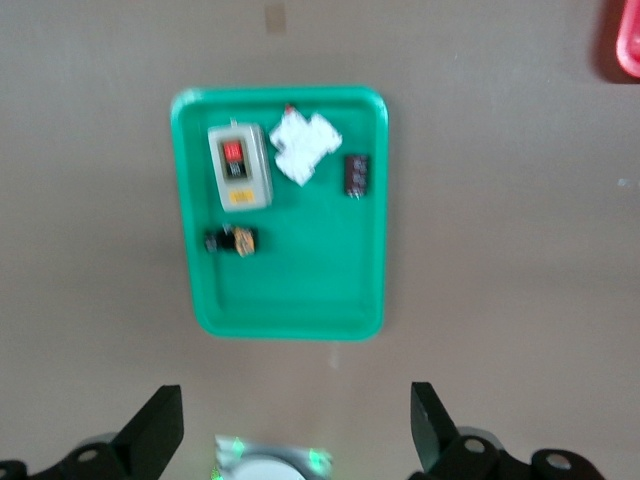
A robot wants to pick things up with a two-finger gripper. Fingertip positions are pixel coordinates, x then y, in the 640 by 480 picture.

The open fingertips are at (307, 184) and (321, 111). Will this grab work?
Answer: Yes

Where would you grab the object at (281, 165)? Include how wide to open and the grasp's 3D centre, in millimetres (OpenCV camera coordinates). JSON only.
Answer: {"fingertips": [[277, 121], [322, 165]], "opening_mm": 77, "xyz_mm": [-29, -125, 482]}

